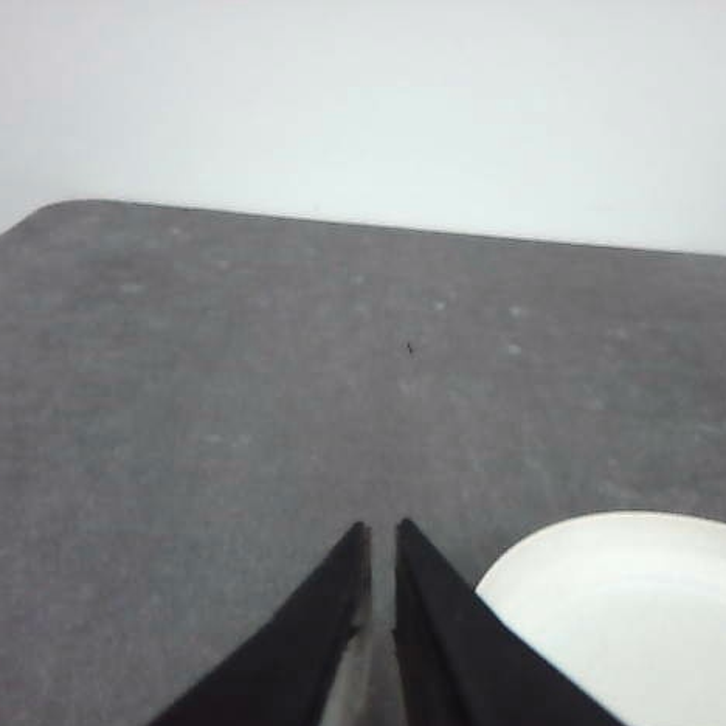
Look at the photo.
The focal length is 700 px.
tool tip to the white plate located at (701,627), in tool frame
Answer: Right by 13.1 cm, down by 13.2 cm and forward by 13.5 cm
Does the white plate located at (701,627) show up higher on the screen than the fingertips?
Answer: No
